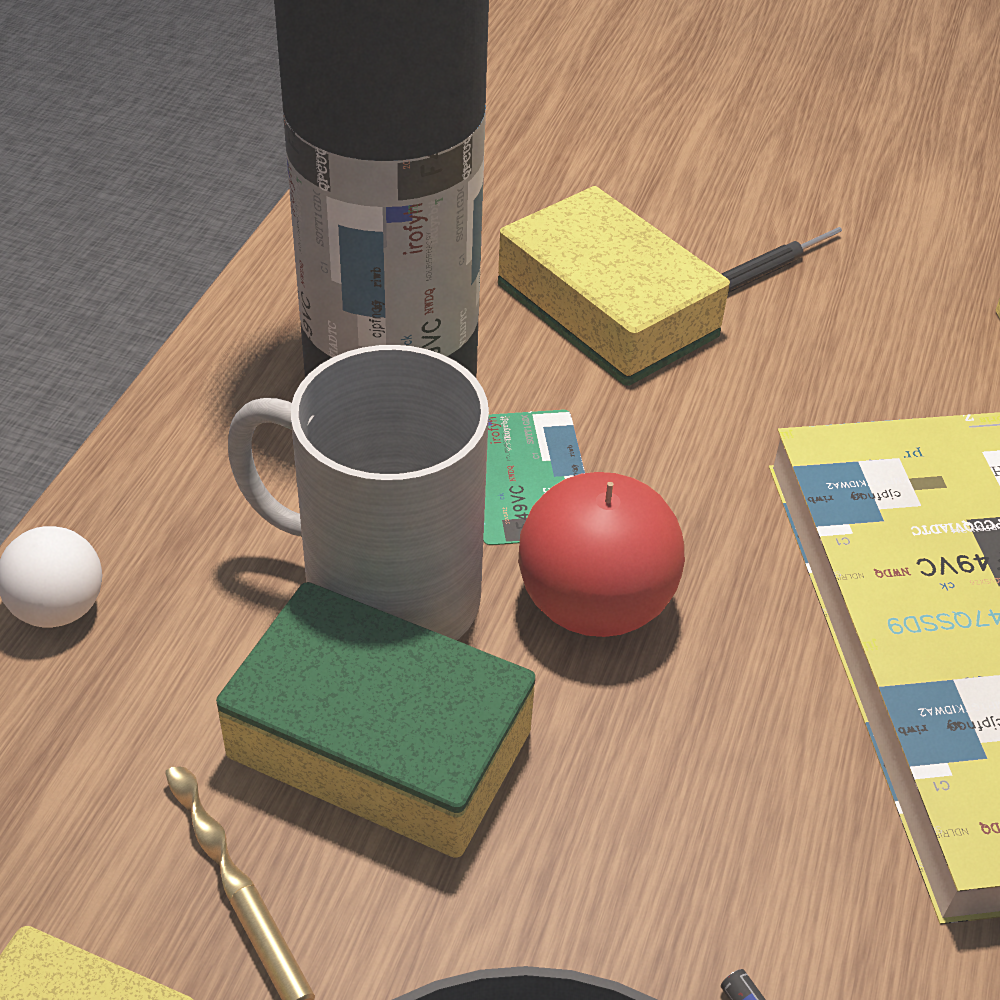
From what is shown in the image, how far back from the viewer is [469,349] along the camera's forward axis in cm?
70.8

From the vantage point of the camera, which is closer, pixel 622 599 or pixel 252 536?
pixel 622 599

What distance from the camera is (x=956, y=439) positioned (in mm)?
685

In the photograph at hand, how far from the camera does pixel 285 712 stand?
0.549 meters

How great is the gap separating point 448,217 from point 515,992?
0.330m

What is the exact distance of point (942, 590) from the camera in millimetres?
620

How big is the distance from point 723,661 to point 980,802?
12.2 centimetres

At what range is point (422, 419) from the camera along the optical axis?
0.611 meters

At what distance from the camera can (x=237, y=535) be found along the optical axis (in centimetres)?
66.2

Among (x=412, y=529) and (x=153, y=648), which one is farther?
(x=153, y=648)

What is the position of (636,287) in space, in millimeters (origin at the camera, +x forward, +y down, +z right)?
(737, -108, 69)

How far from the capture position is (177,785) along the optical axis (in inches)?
22.15

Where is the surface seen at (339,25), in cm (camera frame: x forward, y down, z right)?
(55.8, -18.3, -6.2)

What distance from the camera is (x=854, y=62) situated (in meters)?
0.974

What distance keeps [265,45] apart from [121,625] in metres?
1.882

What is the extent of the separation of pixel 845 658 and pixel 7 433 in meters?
1.303
